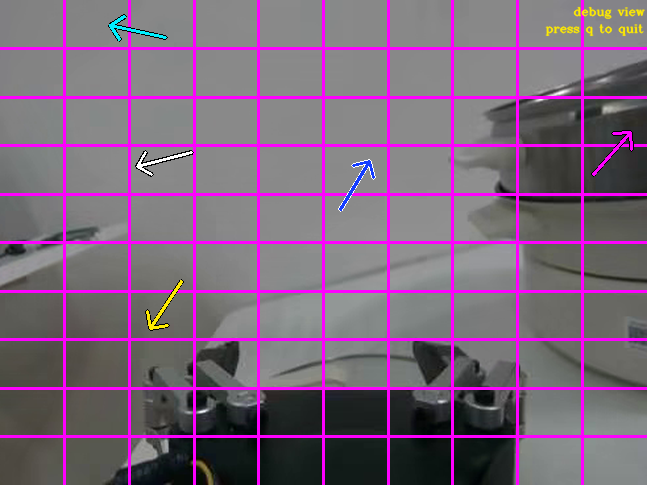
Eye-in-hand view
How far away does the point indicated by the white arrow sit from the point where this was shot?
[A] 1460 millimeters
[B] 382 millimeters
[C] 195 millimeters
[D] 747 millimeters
[D] 747 millimeters
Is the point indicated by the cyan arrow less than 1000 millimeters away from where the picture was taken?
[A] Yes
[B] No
[A] Yes
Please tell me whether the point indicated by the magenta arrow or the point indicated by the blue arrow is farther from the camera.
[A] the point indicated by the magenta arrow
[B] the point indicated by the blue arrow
[B] the point indicated by the blue arrow
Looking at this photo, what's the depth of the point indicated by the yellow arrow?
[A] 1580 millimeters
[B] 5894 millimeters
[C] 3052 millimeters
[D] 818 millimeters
[D] 818 millimeters
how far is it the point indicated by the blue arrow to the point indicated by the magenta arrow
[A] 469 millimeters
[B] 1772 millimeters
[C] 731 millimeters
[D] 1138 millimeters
[A] 469 millimeters
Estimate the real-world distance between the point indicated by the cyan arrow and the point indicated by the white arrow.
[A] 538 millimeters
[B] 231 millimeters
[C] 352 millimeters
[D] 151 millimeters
[B] 231 millimeters
